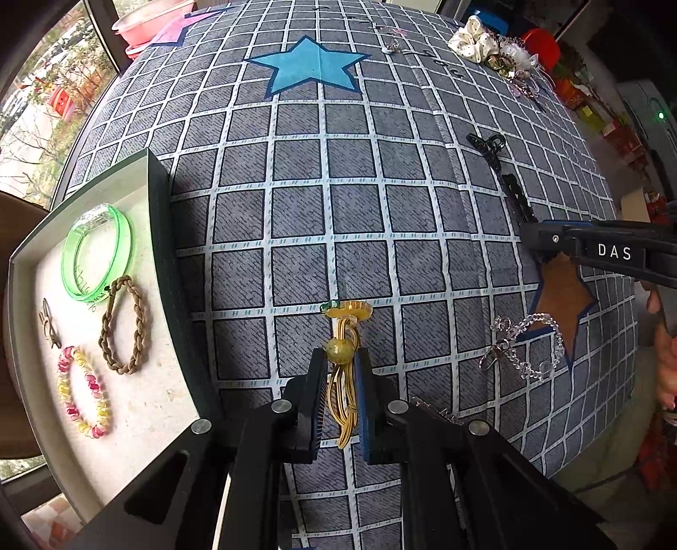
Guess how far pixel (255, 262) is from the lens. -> about 15.5 centimetres
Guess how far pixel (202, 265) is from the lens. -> about 15.0 centimetres
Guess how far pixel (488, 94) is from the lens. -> about 22.2 centimetres
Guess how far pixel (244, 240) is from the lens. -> about 15.7 centimetres
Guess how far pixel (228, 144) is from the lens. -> about 16.5 centimetres
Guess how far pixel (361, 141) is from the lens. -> about 17.9 centimetres
